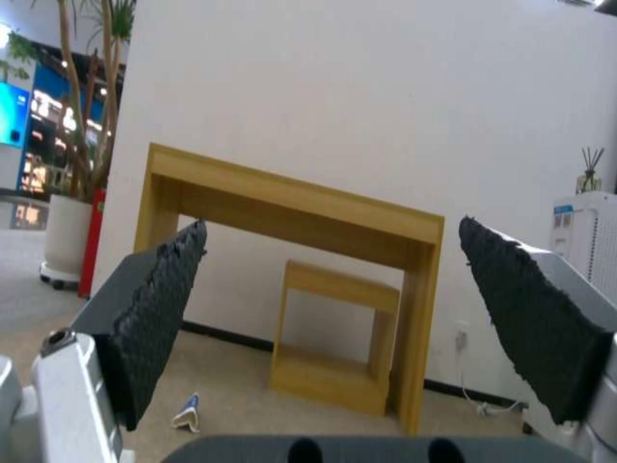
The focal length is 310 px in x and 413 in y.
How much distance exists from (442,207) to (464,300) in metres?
0.482

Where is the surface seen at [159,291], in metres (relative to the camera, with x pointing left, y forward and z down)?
(0.044, 0.091, 0.013)

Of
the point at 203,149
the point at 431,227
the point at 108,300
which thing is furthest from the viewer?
the point at 203,149

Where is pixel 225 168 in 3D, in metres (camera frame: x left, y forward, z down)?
(0.368, 1.371, -0.210)

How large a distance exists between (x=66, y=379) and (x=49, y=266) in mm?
2715

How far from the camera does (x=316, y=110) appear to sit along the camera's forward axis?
2.030m

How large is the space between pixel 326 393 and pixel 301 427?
26.9 cm

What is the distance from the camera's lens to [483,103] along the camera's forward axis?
2.072 meters

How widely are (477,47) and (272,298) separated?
1.856 metres

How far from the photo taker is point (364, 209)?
139.8 cm

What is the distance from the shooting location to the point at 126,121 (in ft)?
6.497

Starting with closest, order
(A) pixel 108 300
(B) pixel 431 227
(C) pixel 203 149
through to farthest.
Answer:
(A) pixel 108 300, (B) pixel 431 227, (C) pixel 203 149

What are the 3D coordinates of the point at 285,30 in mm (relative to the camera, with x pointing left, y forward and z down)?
(152, 2029, -990)

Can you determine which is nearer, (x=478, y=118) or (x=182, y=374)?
(x=182, y=374)

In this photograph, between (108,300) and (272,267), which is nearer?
(108,300)

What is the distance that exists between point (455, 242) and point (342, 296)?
3.146 ft

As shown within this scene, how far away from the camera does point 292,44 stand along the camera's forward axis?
2030 mm

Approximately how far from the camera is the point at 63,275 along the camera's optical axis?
212.2 centimetres

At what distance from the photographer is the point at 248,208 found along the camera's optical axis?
168.4 centimetres

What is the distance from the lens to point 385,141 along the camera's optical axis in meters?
2.043

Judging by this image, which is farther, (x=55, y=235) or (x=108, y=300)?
(x=55, y=235)

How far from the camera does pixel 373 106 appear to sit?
6.707ft

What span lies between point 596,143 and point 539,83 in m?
0.490
